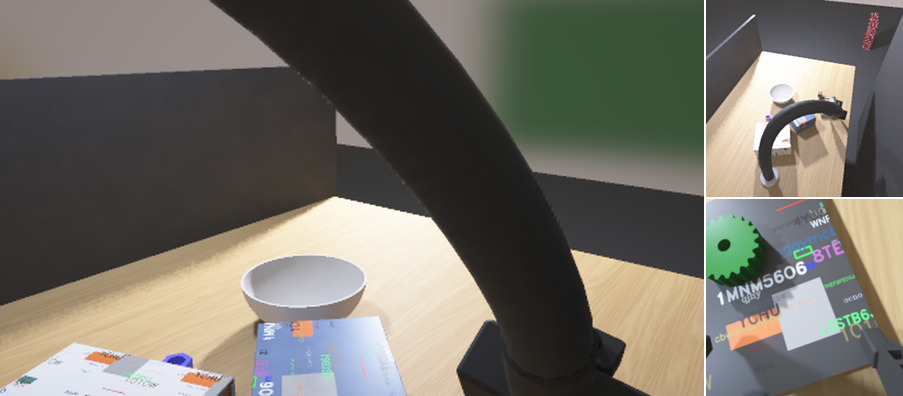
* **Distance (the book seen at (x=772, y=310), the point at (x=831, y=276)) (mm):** 39
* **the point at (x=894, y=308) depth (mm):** 113
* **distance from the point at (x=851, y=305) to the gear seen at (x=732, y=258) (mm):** 71
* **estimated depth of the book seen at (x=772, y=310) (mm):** 112
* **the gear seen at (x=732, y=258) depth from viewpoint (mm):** 109
